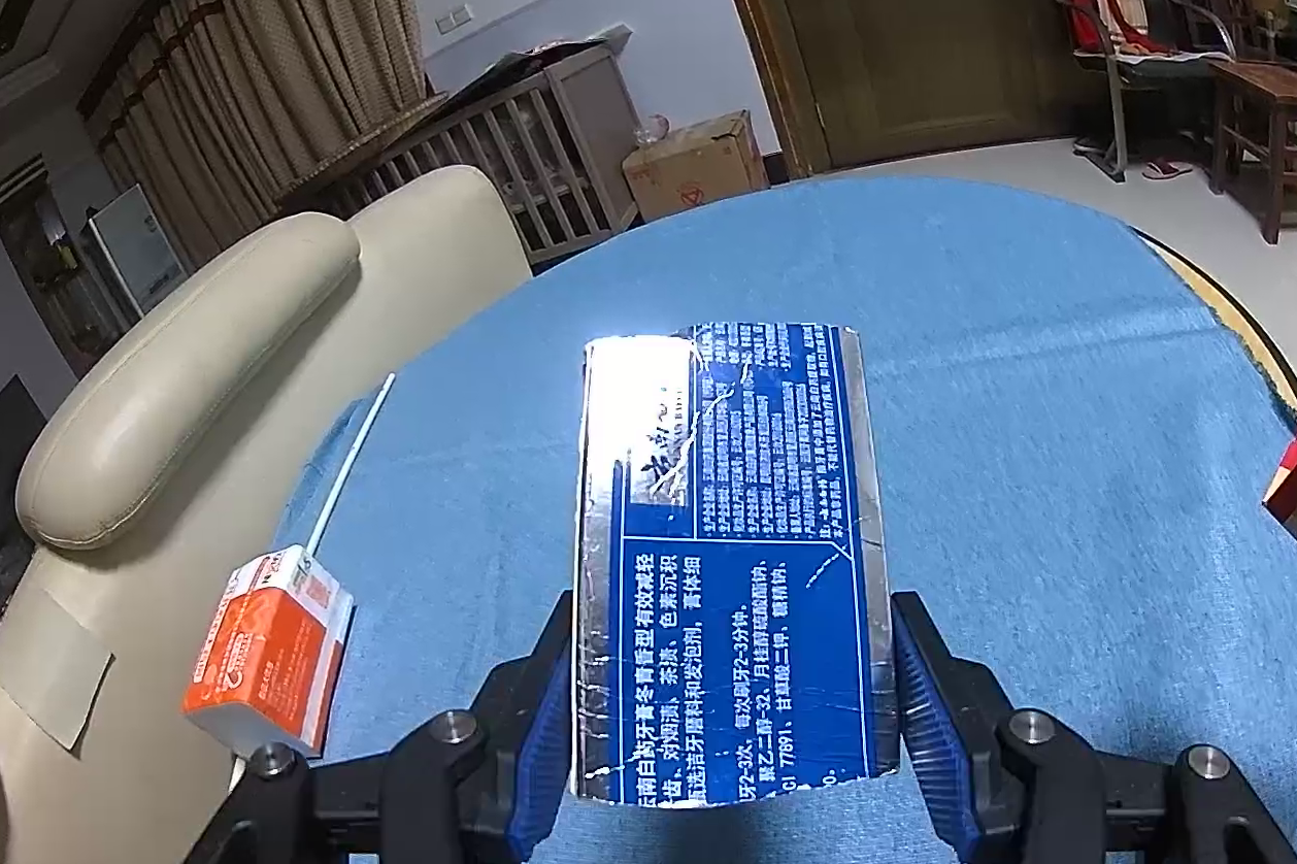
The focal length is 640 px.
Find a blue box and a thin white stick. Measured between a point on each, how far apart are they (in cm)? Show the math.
Blue box: pixel (732, 590), depth ≈ 10.5 cm
Thin white stick: pixel (365, 427), depth ≈ 60.1 cm
Offset across the image ≈ 39.8 cm
Depth offset = 60.1 - 10.5 = 49.6 cm
Straight-line distance = √(offset across the image² + depth offset²) = √(39.8² + 49.6²) = 63.6 cm
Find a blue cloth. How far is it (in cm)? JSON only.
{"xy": [1075, 440], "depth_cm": 31.6}
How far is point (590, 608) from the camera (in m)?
0.101
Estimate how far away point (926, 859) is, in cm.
18.9
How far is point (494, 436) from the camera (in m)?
0.500
